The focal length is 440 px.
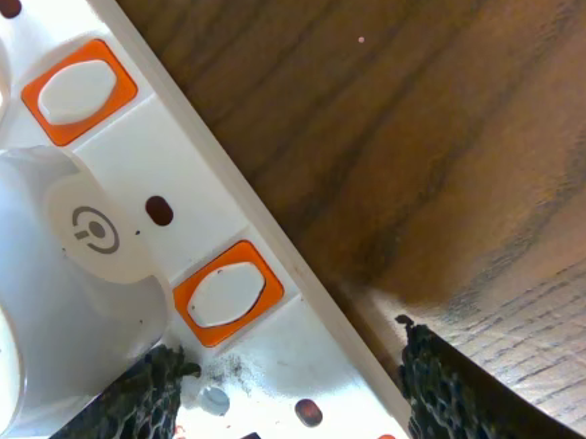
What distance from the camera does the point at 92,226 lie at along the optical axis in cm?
7.2

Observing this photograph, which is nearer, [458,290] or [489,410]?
[489,410]

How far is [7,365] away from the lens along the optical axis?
6.3 centimetres

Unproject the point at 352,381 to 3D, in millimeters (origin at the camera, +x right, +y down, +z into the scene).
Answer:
(13, 36, 98)

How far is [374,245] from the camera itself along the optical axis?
0.361ft

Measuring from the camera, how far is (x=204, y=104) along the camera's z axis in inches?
4.35

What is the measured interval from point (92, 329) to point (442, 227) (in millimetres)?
80

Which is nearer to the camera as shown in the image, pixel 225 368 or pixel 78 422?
pixel 78 422

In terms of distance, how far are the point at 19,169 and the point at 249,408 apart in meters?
0.067

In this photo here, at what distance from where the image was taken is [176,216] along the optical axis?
93 mm

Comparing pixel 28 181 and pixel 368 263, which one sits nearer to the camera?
pixel 28 181

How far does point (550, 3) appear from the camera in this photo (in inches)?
3.68

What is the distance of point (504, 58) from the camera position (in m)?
0.097

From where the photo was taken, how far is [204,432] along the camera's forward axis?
0.100 meters

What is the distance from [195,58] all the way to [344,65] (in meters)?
0.037

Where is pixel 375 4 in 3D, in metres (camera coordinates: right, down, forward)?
(0.019, -0.049, 0.099)

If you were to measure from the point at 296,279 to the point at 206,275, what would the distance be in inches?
0.79

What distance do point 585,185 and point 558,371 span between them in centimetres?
4.5

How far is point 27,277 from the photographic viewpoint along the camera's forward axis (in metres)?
0.063

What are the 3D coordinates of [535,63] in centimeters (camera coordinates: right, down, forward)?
(5.2, -3.4, 9.6)

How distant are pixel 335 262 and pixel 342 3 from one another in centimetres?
6.2
